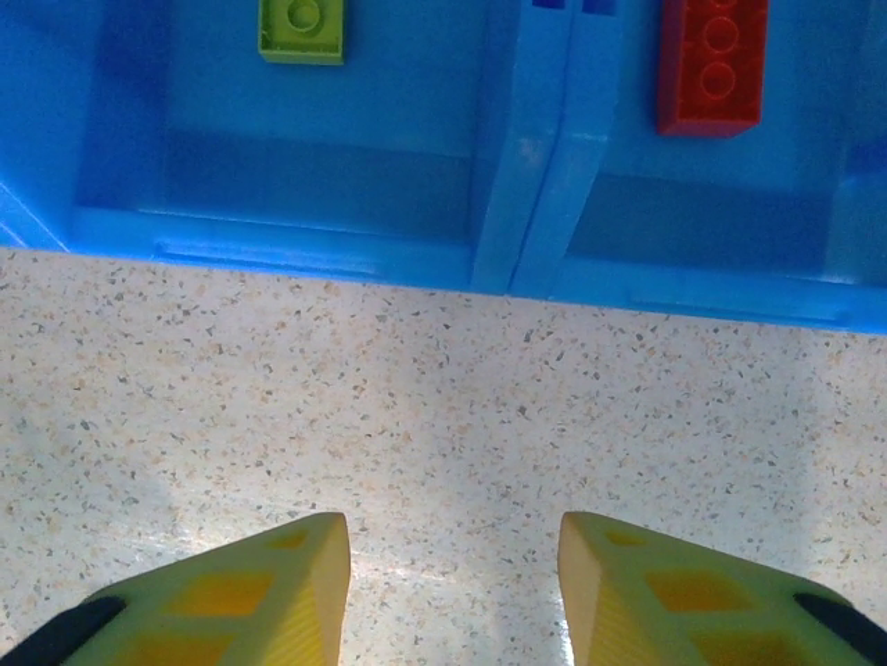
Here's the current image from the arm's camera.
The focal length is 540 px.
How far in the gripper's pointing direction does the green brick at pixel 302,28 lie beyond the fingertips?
Close to 168 millimetres.
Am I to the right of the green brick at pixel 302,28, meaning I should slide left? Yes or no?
Yes
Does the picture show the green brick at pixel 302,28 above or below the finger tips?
The green brick at pixel 302,28 appears above the finger tips in the picture.
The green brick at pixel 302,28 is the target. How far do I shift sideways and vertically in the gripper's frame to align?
It's 57 millimetres left and 87 millimetres up in the gripper's frame.
